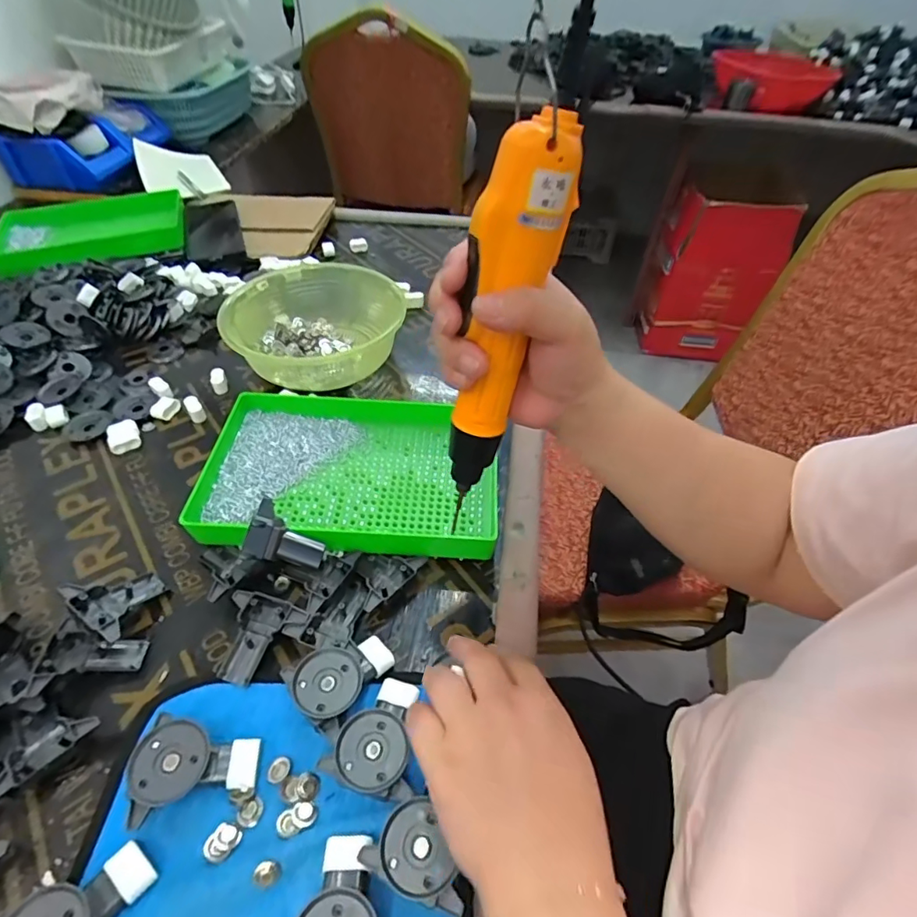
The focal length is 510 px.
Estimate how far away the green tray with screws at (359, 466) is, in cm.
45.2
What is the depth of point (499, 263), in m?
0.261
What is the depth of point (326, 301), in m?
0.563
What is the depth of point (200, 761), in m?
0.284
